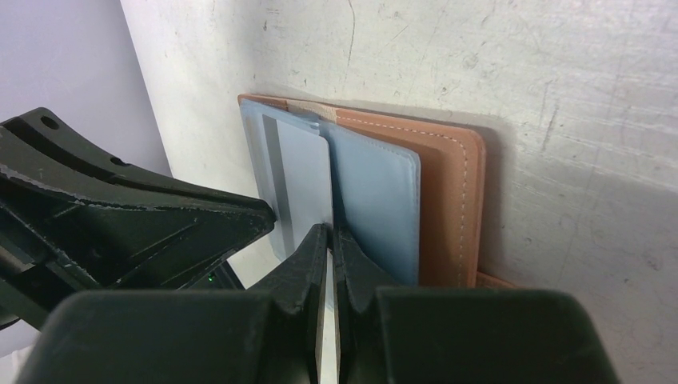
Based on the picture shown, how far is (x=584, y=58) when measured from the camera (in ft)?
0.21

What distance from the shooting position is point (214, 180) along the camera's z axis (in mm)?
352

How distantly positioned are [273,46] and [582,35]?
0.13m

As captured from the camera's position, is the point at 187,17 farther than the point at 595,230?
Yes

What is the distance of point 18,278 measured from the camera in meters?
0.14

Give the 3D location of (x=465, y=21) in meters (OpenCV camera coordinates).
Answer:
(0.030, -0.039, 0.080)

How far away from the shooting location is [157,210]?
0.520 feet

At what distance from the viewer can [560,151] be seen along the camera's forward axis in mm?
71

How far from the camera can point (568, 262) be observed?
0.08 meters

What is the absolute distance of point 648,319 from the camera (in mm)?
68

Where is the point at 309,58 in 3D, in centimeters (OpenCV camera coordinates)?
(-1.1, -5.3, 13.8)

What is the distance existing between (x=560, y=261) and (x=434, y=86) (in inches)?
2.08

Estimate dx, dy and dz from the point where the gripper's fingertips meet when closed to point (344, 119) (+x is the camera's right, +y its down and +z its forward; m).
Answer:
(0.006, -0.044, -0.023)

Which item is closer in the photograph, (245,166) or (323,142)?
(323,142)

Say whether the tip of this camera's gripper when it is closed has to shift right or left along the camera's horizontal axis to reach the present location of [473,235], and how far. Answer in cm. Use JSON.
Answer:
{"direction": "right", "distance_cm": 4.0}

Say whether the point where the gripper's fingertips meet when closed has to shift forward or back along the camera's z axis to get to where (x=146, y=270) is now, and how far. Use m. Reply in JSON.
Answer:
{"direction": "forward", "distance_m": 0.020}

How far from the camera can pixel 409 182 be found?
9.8cm

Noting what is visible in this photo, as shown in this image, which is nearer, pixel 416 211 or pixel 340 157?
pixel 416 211

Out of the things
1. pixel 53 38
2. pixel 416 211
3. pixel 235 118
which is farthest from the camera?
pixel 53 38

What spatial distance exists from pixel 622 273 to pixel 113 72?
68.9 cm

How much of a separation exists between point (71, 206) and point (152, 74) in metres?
0.39

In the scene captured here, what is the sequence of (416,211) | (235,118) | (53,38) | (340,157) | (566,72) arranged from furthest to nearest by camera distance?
(53,38) → (235,118) → (340,157) → (416,211) → (566,72)

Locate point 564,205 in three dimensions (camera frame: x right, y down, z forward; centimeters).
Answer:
(4.9, 0.3, 7.4)

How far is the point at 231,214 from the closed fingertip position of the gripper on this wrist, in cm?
5.6

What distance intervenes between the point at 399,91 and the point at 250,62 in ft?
0.37

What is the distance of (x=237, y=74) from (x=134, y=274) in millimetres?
124

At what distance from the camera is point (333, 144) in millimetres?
129
